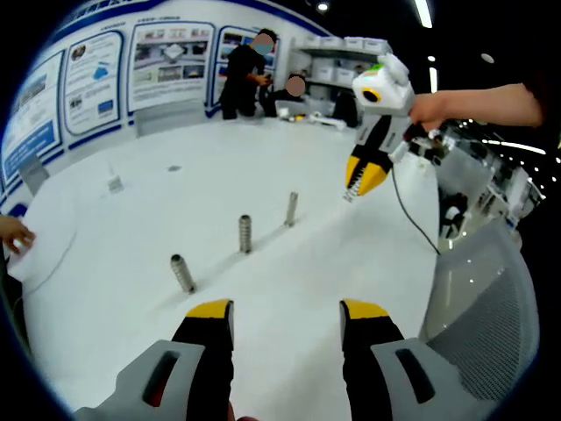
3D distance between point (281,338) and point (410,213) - 42cm
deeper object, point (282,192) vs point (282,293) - point (282,192)
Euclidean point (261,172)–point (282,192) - 10cm
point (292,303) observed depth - 19cm
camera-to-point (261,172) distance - 45cm
